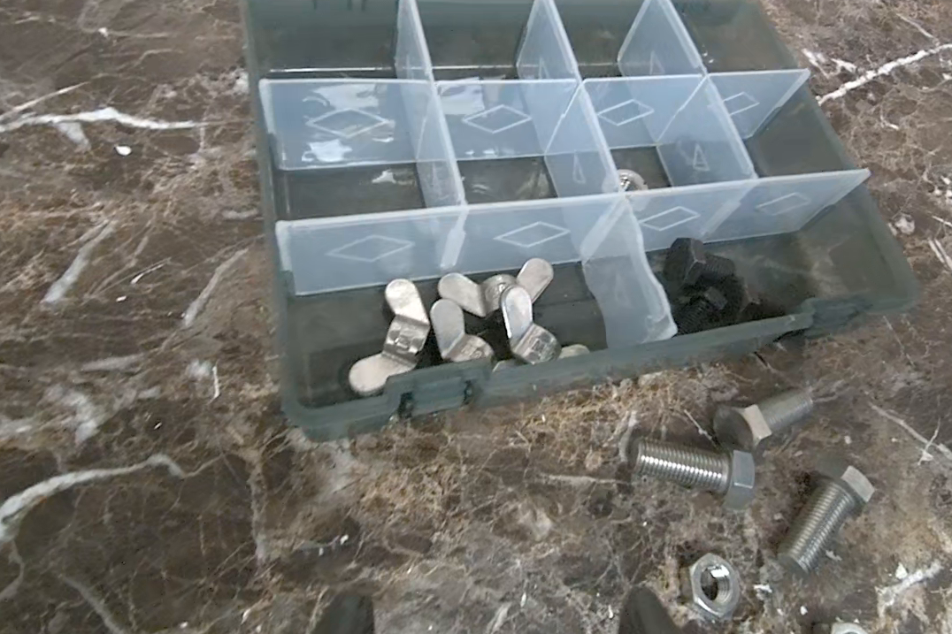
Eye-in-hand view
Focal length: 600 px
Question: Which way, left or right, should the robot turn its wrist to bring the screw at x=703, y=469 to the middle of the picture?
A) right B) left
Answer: A

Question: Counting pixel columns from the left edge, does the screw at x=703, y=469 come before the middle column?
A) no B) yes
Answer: A

